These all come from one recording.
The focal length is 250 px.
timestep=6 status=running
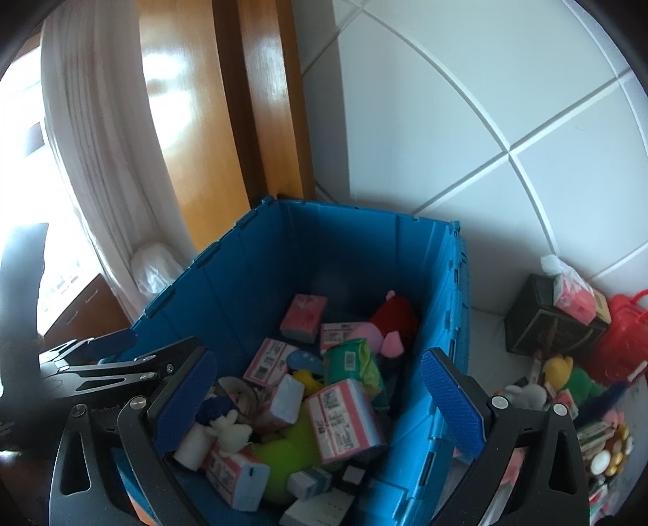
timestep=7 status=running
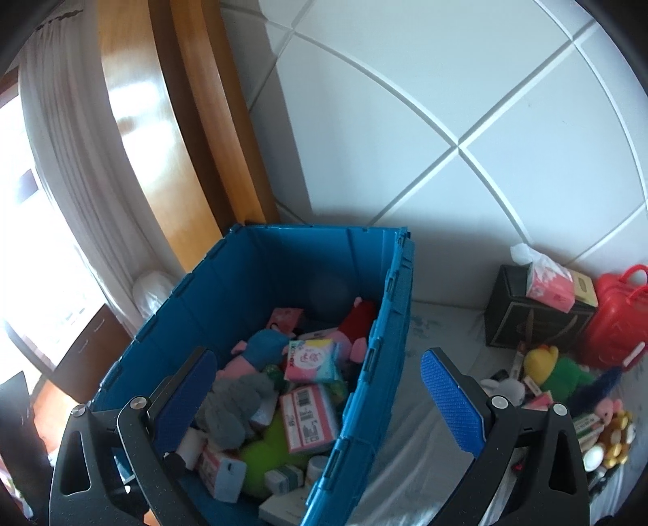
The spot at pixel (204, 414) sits 13.4 inches from the camera.
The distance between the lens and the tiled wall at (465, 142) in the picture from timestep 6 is 14.8 inches.
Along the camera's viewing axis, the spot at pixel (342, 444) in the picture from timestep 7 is 7.4 inches out.
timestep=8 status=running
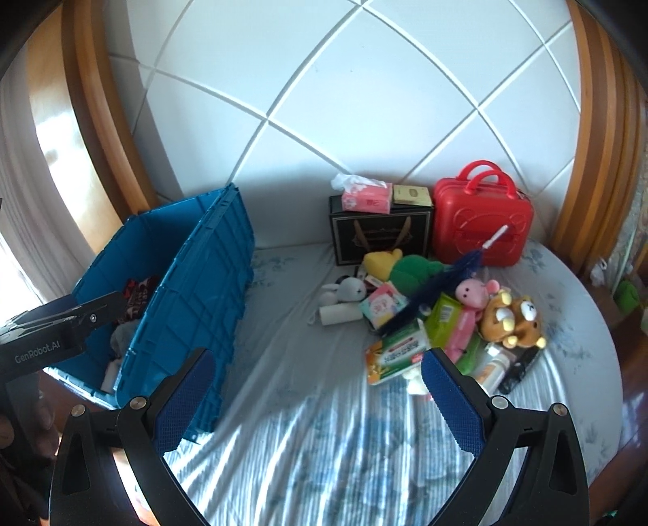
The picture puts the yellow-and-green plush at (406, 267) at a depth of 22.7 inches.
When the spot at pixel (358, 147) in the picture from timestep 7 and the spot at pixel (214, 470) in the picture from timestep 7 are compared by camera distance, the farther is the spot at pixel (358, 147) in the picture from timestep 7.
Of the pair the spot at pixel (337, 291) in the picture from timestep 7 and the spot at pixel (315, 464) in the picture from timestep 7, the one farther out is the spot at pixel (337, 291) in the picture from timestep 7.
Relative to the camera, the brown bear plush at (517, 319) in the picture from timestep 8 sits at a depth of 16.7 inches.
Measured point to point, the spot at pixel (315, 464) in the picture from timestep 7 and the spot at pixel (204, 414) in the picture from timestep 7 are 7.9 inches apart.
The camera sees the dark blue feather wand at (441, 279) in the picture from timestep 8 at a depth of 20.5 inches.
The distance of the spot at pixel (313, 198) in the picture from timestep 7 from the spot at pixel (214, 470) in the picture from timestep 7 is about 24.3 inches.
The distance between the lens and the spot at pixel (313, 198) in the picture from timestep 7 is 23.8 inches.
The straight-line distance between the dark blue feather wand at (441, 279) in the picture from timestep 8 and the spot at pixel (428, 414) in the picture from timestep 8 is 11.6 inches.
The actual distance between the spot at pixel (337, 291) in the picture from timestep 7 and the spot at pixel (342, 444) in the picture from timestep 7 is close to 16.6 inches.
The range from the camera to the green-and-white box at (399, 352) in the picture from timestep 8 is 17.5 inches.
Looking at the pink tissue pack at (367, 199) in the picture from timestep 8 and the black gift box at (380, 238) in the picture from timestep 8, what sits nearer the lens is the pink tissue pack.
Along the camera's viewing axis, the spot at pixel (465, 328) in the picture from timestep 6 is 9.7 inches out.
